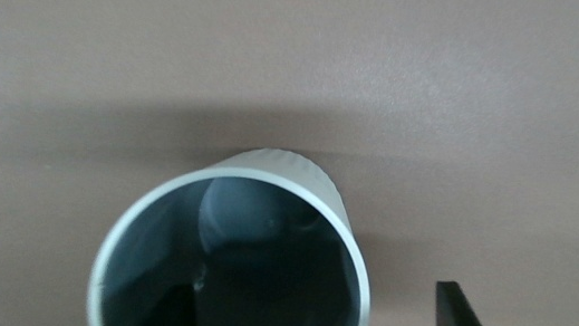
Q1. What lateral offset separates the cup at 230,285 from the gripper's fingertips?
A) right by 42mm
B) left by 42mm
A1. B

Q2. How far must I push the gripper forward so the fingertips line up with the cup at 230,285?
A) 37mm
B) 78mm
C) 17mm
A2. A

